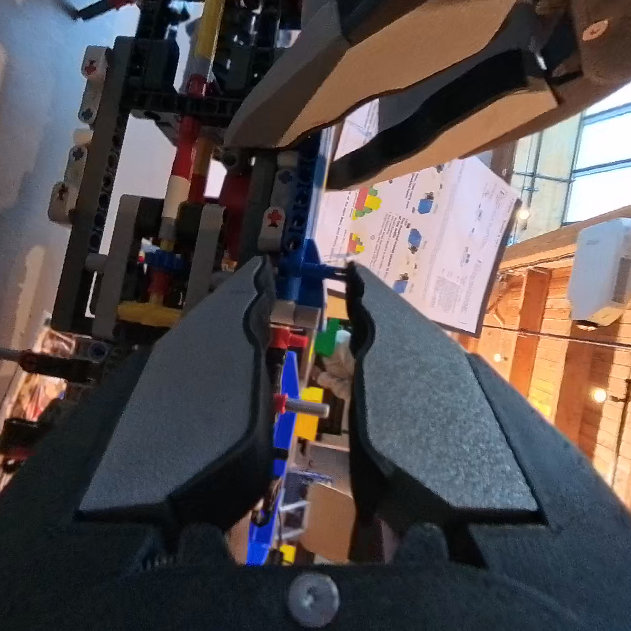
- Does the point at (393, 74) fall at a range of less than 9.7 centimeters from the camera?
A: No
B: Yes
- A
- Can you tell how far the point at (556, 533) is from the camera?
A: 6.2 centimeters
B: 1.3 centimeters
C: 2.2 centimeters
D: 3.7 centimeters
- A
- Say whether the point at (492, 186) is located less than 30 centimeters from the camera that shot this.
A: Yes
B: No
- B
